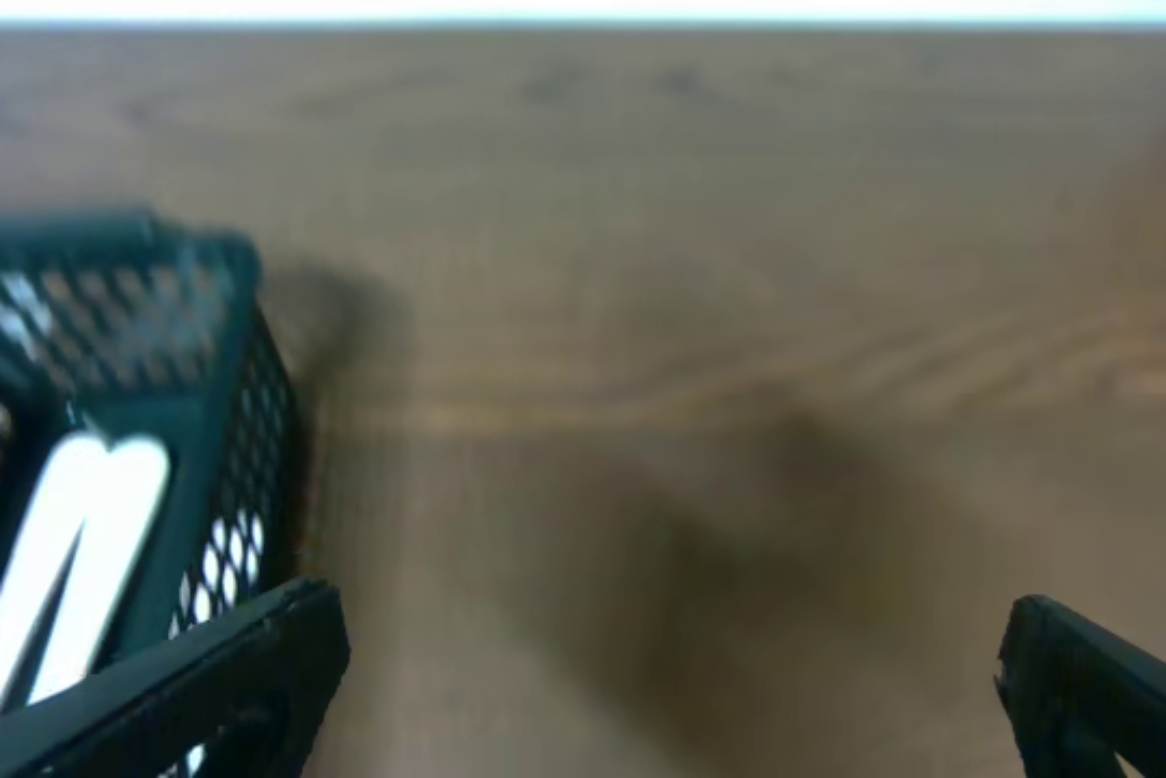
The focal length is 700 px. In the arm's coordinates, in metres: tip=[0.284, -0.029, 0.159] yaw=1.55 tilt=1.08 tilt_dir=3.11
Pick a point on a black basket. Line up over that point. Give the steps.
Black basket: pixel (128, 349)
Where the gripper would land: below the picture
Error right in the picture ≈ -0.216 m
Error up in the picture ≈ 0.152 m
Picture right, in the arm's axes = (cos(yaw), sin(yaw)) = (cos(1.55), sin(1.55)) = (0.021, 1.000)
Picture up, in the arm's axes = (-sin(yaw), cos(yaw)) = (-1.000, 0.021)
Move = error right * picture right + error up * picture up = -0.216 * (0.021, 1.000) + 0.152 * (-1.000, 0.021) = (-0.157, -0.213) m
New position = tip + move = (0.284, -0.029) + (-0.157, -0.213) = (0.127, -0.242) m
Distance to move = sqrt((-0.157)^2 + (-0.213)^2) = 0.265 m
Lined up already (within 0.02 m)? 0.265 >= 0.02, so no
